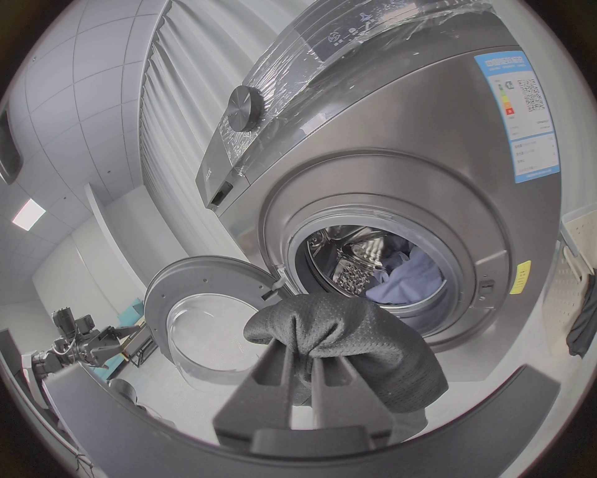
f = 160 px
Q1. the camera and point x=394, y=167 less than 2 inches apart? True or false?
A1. False

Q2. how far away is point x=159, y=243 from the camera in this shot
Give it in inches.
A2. Approx. 115.9 inches

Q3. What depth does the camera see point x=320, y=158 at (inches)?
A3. Approx. 6.6 inches

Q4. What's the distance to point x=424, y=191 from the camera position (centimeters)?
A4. Approx. 13.0 centimeters

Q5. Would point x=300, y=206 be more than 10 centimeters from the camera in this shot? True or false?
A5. True

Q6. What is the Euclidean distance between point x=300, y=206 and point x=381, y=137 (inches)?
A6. Approx. 5.6 inches

